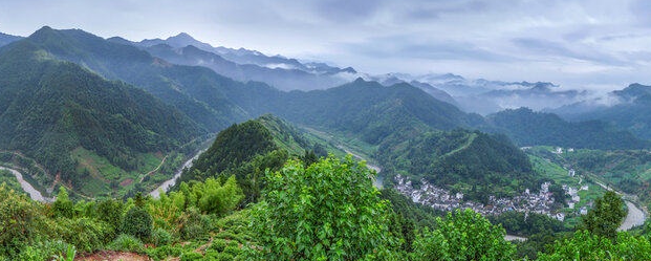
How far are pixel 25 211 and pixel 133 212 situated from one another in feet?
19.8

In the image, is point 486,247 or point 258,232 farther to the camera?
point 486,247

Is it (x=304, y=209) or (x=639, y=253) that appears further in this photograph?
(x=639, y=253)

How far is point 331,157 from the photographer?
918cm

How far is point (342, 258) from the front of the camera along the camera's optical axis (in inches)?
315

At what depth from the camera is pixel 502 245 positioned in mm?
15200

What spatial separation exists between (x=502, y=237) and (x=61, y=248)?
58.7ft

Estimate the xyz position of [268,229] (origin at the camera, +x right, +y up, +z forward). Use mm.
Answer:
(-1404, -2347, 8292)

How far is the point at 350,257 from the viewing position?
8.12 metres

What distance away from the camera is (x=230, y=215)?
3408cm

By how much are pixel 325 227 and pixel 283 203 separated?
1.25 m

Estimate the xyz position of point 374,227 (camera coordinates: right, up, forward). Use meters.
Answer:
(1.02, -2.19, 8.19)

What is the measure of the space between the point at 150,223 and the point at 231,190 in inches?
805

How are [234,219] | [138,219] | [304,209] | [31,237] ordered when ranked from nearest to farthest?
[304,209]
[31,237]
[138,219]
[234,219]

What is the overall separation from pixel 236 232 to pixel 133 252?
7319 mm

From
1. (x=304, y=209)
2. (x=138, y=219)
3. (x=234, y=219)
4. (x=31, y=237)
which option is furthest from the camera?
(x=234, y=219)

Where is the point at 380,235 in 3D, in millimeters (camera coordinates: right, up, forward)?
(1165, -2426, 8445)

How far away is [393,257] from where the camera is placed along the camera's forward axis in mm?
9282

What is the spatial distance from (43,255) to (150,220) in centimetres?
673

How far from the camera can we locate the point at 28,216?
43.4 ft

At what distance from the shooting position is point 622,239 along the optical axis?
90.1 feet

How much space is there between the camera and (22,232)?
42.1 feet
